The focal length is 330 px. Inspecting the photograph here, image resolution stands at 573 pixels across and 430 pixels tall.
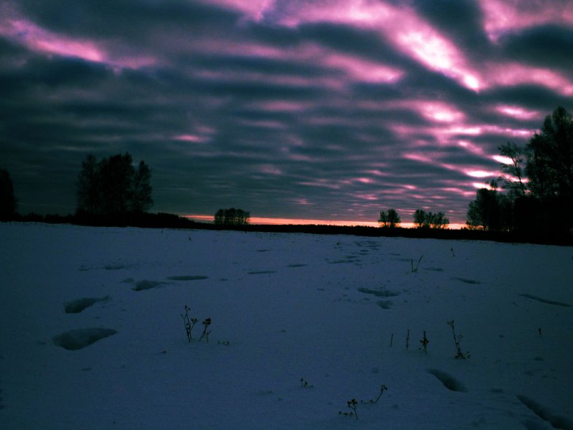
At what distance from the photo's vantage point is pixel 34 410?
7.27ft

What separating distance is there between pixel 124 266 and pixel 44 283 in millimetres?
1730

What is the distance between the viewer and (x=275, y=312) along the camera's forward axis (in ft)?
14.4

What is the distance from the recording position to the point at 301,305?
4.71 metres

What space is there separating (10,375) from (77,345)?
88 cm

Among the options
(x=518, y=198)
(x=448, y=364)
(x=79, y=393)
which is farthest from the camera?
(x=518, y=198)

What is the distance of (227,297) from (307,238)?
8.48 m

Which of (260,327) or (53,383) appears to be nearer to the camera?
(53,383)

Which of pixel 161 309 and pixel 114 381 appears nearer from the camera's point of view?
pixel 114 381

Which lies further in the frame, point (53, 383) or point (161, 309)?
point (161, 309)

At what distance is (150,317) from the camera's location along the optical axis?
162 inches

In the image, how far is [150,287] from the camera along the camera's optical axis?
5.66 meters

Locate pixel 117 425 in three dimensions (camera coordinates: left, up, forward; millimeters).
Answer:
(1064, -1330, 2086)

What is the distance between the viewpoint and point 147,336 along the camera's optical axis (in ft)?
11.7

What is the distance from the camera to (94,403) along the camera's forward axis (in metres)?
2.31

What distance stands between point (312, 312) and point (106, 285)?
3.53 metres

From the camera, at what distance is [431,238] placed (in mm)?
14879

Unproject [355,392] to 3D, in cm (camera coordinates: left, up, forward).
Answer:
(-54, -138, 254)

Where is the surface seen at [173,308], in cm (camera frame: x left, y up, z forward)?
(154, -128, 450)

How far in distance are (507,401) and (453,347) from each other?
101 centimetres

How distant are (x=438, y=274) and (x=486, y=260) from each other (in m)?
2.86

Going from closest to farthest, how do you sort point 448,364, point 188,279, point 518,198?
point 448,364, point 188,279, point 518,198

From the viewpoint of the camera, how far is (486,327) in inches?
155
